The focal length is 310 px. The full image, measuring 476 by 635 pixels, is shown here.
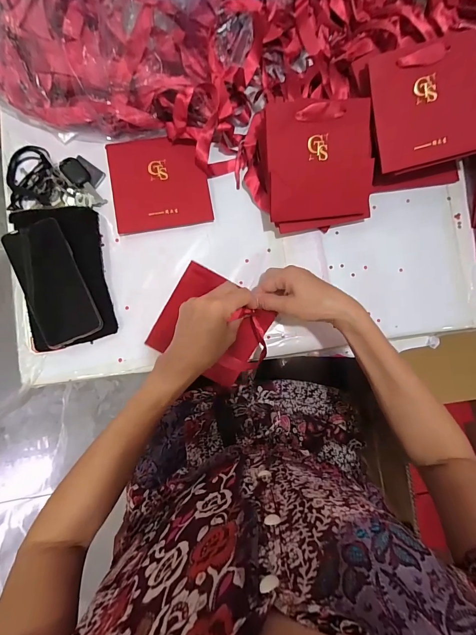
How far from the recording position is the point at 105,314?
1.435 ft

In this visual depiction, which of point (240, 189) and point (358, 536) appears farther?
point (240, 189)

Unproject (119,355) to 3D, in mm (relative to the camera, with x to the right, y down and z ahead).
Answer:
(-173, 55, 450)

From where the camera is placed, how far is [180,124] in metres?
0.427

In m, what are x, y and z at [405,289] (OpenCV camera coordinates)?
(0.258, -0.044, 0.477)

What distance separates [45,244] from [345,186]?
1.386 ft

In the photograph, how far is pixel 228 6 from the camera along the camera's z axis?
16.89 inches

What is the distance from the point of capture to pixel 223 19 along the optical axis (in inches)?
17.37

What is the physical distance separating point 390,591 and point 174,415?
393 mm

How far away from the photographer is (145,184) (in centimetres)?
45.7

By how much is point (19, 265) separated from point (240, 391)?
38.7 cm

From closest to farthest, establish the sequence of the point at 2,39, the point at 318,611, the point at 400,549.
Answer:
1. the point at 318,611
2. the point at 400,549
3. the point at 2,39

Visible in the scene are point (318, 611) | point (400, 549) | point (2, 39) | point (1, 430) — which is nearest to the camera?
point (318, 611)

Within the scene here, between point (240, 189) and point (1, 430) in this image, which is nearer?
point (240, 189)

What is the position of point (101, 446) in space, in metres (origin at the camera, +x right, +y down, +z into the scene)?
(-0.144, 0.136, 0.326)

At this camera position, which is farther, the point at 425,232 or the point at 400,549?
the point at 425,232

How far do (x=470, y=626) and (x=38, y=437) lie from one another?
1.478m

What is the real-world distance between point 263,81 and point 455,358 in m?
0.808

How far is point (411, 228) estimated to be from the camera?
19.02 inches

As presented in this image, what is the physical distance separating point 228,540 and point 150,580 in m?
0.059

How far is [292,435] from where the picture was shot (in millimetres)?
439

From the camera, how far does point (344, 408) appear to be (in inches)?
21.66

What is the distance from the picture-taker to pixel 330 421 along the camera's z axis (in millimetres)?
535
